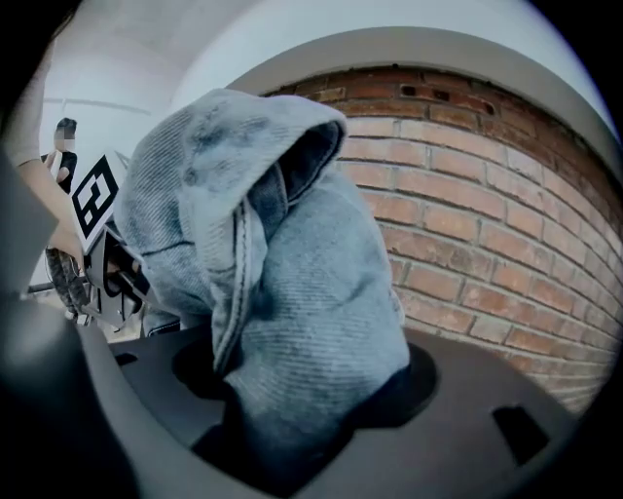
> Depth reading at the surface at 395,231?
24.9 cm
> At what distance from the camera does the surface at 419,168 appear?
21.2 cm
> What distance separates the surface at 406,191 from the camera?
23.1 cm
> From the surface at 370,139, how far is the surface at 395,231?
19.5 cm
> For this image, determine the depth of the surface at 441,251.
20.9 cm
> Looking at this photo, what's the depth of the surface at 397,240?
24.8 cm
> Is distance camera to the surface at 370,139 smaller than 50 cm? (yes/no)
Yes
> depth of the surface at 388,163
24.0 cm
